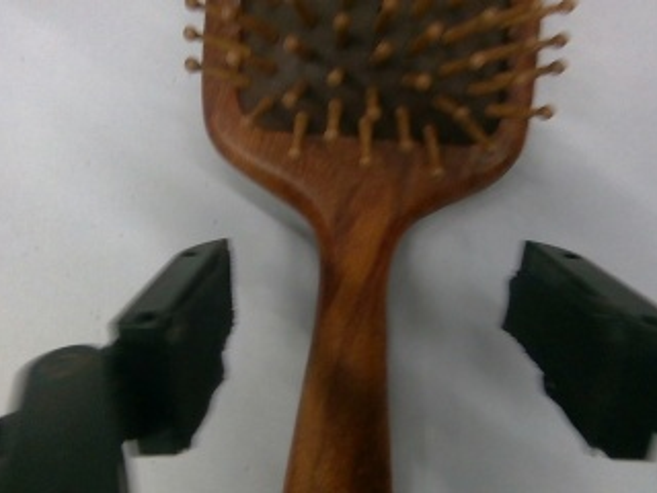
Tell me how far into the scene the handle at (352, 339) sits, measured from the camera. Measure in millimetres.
107 millimetres
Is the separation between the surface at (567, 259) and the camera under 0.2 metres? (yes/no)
Yes
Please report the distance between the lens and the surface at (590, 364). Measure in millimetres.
71 millimetres
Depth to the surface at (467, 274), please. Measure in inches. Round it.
5 inches
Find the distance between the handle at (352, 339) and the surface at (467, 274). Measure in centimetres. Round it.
4 centimetres
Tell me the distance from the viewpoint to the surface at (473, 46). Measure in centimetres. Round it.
8 centimetres
